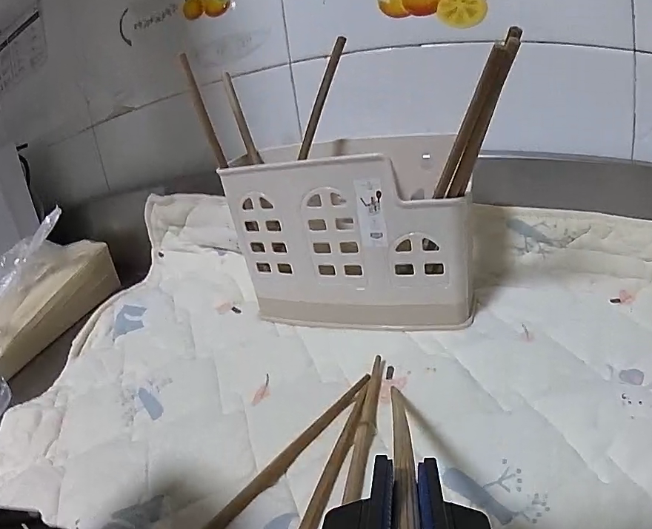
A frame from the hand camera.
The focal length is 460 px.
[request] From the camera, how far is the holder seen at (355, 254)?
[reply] Roughly 343 millimeters.
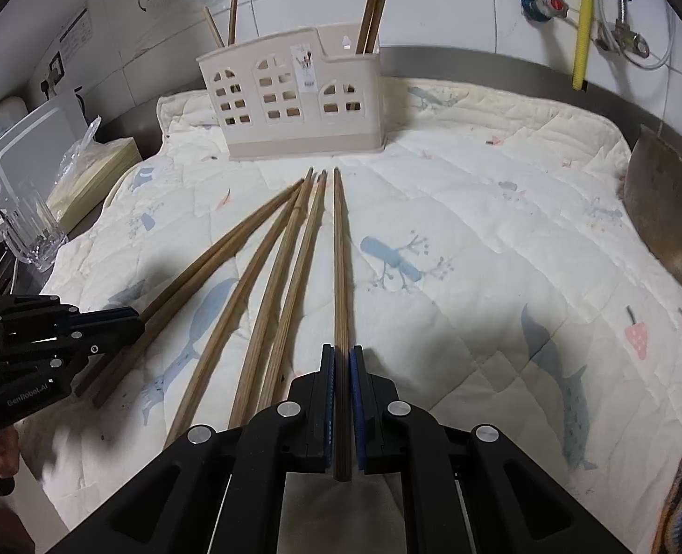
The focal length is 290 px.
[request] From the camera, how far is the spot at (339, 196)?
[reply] Roughly 219 millimeters.
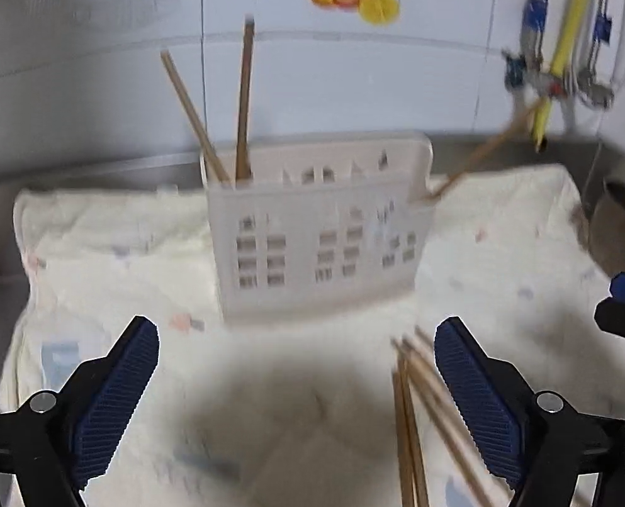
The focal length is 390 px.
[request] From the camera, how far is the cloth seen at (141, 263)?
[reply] Roughly 361 millimeters.
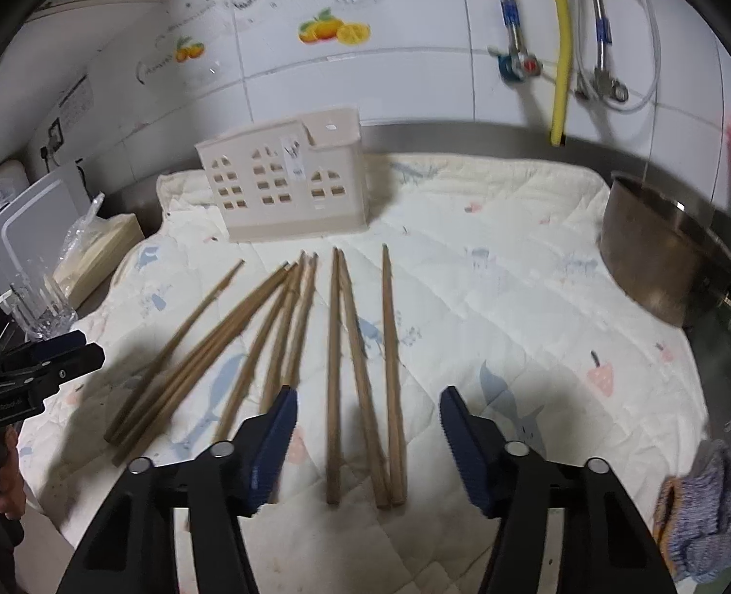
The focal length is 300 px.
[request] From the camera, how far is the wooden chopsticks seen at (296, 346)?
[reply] Roughly 209 millimeters.
